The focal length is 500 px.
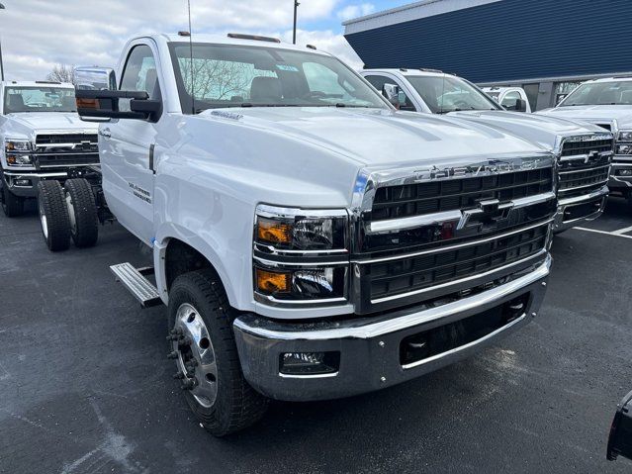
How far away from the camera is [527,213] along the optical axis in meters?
2.66

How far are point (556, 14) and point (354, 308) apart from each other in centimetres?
2617

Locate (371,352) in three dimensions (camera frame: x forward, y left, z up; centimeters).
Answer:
(209, -23, -49)

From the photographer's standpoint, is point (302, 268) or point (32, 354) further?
point (32, 354)

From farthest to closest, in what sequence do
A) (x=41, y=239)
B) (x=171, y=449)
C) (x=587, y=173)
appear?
(x=41, y=239)
(x=587, y=173)
(x=171, y=449)

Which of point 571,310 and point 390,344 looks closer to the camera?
point 390,344

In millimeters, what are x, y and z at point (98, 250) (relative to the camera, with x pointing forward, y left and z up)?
(6057, 2641, -168)

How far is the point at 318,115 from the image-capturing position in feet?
9.93

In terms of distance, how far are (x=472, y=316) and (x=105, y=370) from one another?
239 centimetres

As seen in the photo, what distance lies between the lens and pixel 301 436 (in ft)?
8.78

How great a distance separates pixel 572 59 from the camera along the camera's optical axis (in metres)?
23.4

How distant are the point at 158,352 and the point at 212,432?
1159 mm

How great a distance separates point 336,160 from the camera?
2108 mm

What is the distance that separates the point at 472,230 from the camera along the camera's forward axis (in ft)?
7.67

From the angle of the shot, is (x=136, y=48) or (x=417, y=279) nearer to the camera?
(x=417, y=279)

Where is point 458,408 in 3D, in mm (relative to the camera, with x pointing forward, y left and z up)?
(2934, -839, -1007)

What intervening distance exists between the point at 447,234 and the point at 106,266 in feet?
14.3

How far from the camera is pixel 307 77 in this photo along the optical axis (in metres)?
3.85

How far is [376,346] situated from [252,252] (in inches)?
25.6

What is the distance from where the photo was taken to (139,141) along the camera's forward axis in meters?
3.56

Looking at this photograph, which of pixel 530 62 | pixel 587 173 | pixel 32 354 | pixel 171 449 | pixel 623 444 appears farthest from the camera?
pixel 530 62

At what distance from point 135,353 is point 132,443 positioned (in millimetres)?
1037

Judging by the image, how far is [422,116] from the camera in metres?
3.29
